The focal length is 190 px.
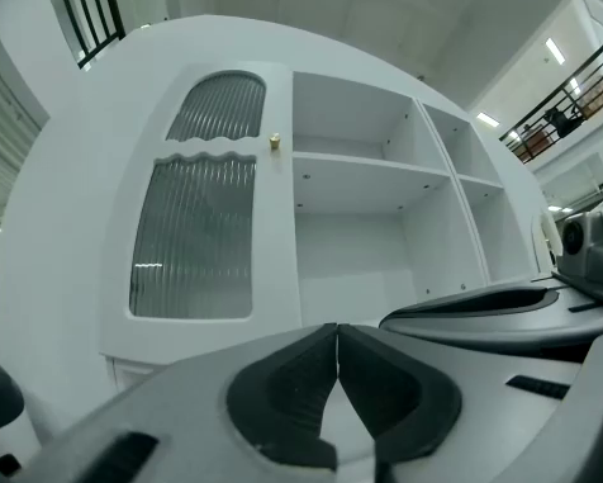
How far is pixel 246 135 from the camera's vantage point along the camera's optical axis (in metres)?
0.319

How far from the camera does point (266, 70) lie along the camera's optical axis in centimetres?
38.4

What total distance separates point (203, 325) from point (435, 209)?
1.826 feet

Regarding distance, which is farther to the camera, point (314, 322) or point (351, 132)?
point (351, 132)

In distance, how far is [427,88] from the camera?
1.017m

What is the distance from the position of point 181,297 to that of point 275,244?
0.145 metres

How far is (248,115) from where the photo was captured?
0.335 m

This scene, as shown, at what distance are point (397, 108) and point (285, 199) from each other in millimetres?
555

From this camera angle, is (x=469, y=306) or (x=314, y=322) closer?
(x=469, y=306)

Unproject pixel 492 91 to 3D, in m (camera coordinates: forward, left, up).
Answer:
(2.243, -4.126, 3.405)

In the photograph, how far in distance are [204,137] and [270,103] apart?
15.1 centimetres

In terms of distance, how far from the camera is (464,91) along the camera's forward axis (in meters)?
2.642

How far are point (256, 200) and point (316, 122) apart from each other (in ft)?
1.567

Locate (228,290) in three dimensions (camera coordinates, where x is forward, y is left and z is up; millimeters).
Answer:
(246, 95, -64)

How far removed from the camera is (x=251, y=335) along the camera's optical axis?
22.9 centimetres

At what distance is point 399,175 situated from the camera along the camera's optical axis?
0.380 meters

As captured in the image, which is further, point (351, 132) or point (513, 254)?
point (351, 132)

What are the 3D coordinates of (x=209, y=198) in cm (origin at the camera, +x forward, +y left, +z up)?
(28.1, 14.0, 6.3)

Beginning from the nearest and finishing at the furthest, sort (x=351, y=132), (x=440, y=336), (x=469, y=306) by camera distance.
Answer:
(x=440, y=336), (x=469, y=306), (x=351, y=132)

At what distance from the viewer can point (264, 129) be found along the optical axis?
0.322 m

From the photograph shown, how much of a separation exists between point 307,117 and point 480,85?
5.025 metres

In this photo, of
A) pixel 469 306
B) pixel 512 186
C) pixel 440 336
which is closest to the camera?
pixel 440 336

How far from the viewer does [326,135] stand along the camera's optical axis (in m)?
0.646
